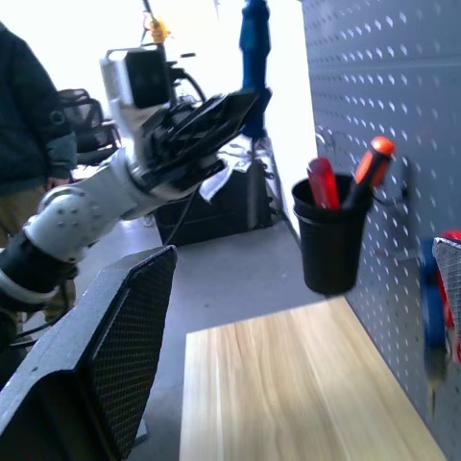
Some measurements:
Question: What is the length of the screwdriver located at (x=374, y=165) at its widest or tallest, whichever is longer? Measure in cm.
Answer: about 6.7 cm

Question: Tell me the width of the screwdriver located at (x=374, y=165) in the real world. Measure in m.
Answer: about 0.026 m

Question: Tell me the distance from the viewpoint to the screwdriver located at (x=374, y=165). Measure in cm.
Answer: about 35.2 cm

